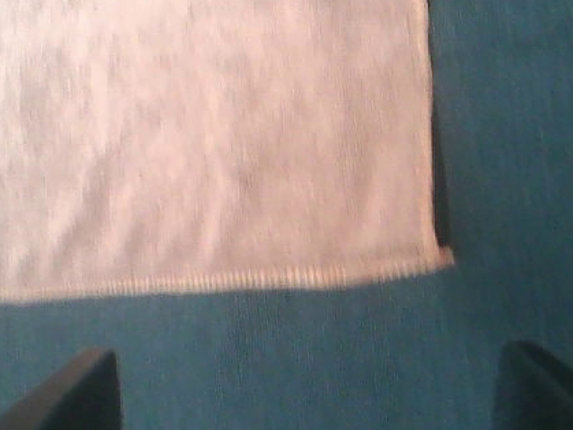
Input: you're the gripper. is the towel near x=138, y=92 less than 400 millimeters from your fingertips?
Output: yes
